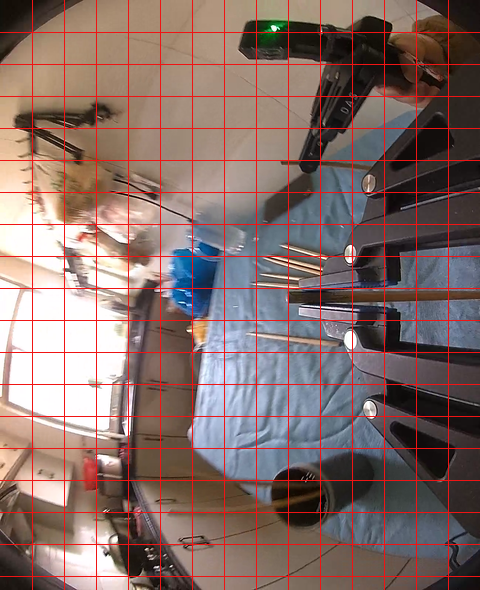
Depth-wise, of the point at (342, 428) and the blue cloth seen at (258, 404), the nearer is the point at (342, 428).
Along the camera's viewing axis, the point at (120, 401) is 1.59 m out.
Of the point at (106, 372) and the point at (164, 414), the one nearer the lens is the point at (164, 414).
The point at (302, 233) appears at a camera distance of 0.44 m.
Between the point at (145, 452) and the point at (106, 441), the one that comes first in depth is the point at (145, 452).
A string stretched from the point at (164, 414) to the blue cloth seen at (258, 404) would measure 1.25 m.
